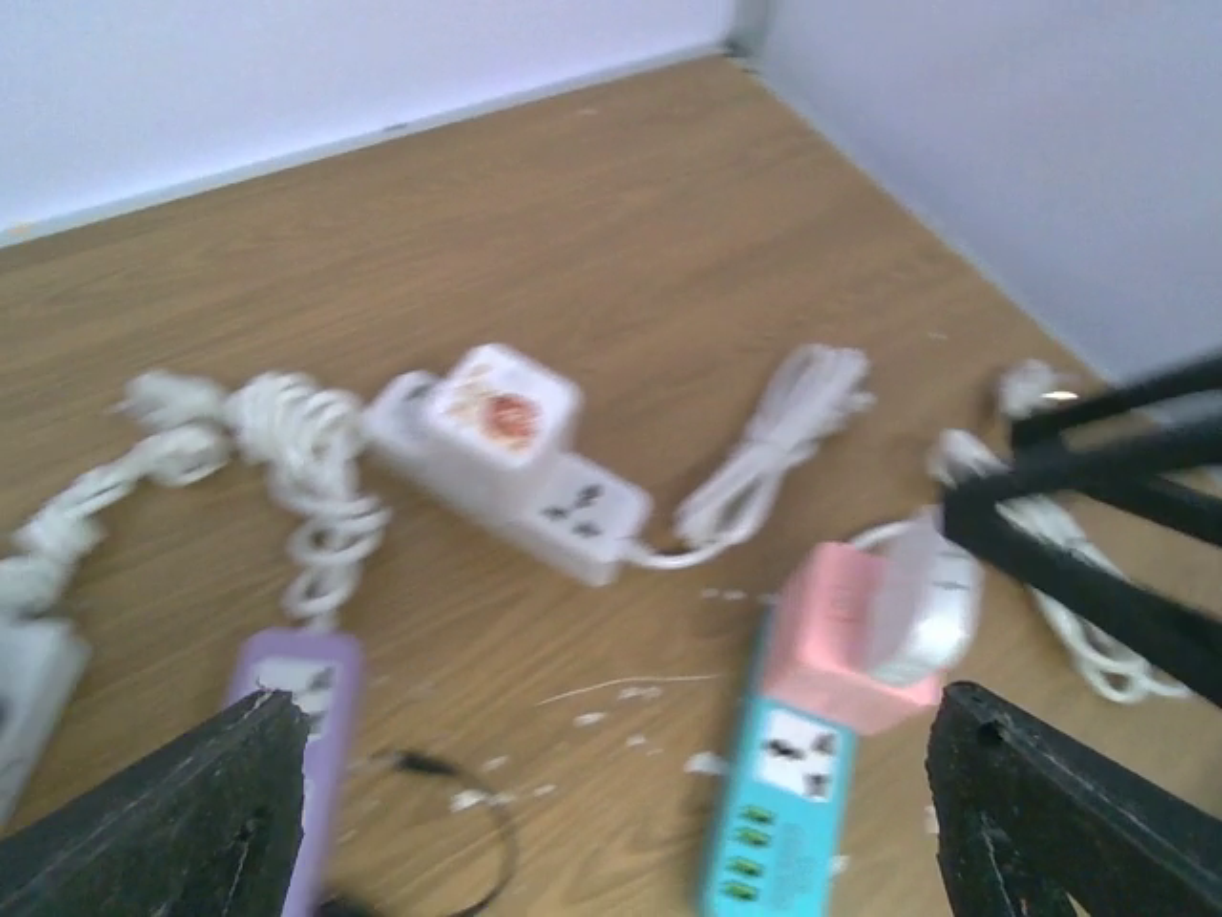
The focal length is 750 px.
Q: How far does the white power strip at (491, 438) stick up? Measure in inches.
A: 3.6 inches
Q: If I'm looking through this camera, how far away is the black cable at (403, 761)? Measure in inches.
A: 13.6 inches
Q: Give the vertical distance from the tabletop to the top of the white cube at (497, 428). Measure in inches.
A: 3.6 inches
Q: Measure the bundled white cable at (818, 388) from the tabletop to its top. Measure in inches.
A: 1.8 inches
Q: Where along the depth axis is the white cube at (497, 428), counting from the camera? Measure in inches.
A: 13.4 inches
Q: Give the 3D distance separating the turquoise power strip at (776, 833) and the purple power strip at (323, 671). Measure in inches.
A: 8.3 inches
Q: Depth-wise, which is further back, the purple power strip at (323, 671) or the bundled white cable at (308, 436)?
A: the bundled white cable
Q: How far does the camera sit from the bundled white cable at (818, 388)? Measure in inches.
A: 17.6 inches
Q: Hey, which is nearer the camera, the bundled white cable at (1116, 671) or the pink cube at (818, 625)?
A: the pink cube
